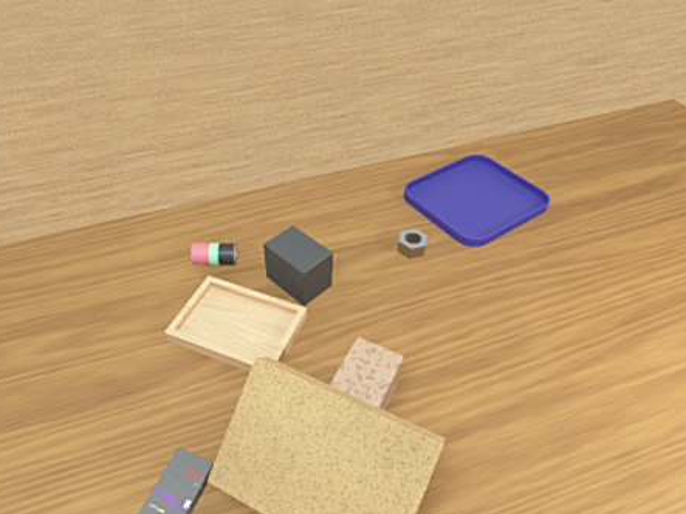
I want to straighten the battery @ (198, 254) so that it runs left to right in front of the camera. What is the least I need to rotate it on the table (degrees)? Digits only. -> 1
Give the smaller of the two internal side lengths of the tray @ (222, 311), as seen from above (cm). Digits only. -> 7.2
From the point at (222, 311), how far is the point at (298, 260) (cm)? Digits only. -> 9.9
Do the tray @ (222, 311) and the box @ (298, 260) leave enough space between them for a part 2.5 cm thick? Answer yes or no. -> No.
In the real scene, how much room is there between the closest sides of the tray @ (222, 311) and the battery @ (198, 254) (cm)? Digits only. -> 2.4
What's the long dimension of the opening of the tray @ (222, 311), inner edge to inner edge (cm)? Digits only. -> 10.7
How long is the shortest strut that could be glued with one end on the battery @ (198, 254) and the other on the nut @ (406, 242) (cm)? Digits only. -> 19.2
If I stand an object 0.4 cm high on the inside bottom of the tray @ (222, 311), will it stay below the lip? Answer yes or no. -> Yes.
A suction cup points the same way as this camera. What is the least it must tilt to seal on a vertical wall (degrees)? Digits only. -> 44
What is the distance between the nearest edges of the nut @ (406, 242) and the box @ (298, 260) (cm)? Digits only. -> 9.8
